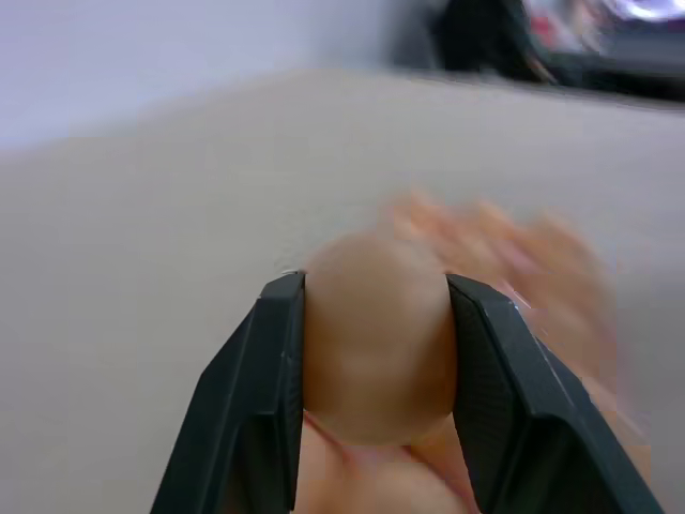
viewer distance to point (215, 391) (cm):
6.6
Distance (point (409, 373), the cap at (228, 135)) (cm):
not visible
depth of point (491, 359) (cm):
6.8
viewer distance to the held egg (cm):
8.2
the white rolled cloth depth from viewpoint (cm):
no white rolled cloth in this image
